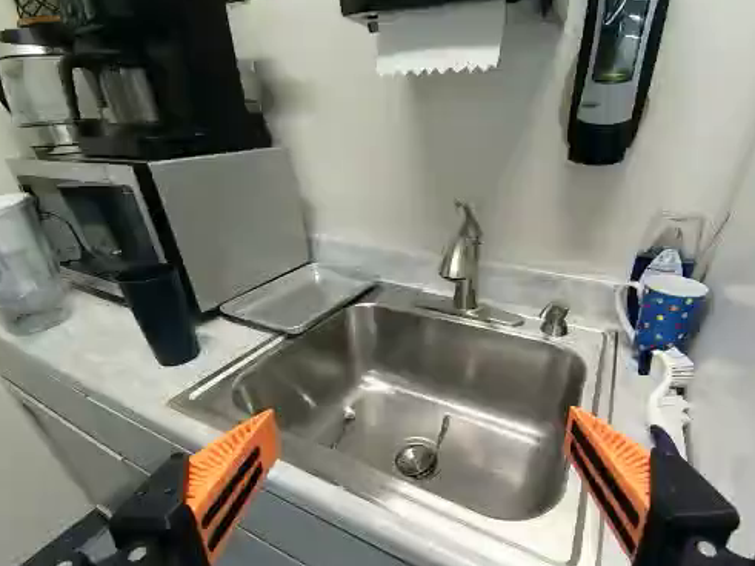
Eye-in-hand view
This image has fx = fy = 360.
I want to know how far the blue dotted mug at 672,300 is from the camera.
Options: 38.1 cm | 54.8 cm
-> 54.8 cm
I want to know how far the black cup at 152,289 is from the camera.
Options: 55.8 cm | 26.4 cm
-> 55.8 cm
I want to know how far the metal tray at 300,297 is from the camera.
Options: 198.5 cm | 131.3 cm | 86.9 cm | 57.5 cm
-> 86.9 cm
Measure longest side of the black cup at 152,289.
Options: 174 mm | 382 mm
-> 174 mm
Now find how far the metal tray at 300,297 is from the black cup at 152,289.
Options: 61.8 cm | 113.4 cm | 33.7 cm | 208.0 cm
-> 33.7 cm
